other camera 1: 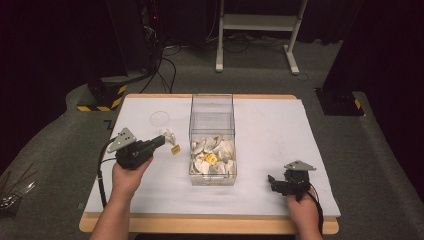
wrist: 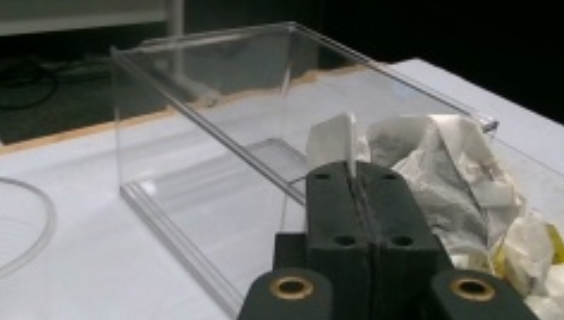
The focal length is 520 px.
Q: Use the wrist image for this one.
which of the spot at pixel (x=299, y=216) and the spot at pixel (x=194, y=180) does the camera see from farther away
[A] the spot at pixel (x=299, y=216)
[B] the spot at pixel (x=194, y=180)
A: B
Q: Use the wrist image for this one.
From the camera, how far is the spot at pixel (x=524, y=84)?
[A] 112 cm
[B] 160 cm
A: A
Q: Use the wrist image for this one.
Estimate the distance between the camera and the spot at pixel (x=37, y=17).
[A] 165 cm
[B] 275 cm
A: A
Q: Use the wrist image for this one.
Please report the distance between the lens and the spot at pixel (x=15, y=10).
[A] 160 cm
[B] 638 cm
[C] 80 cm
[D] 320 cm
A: A
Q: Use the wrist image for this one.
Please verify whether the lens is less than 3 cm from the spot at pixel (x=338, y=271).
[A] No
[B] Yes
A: A
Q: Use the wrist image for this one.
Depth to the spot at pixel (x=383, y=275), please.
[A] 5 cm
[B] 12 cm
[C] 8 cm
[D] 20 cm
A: C
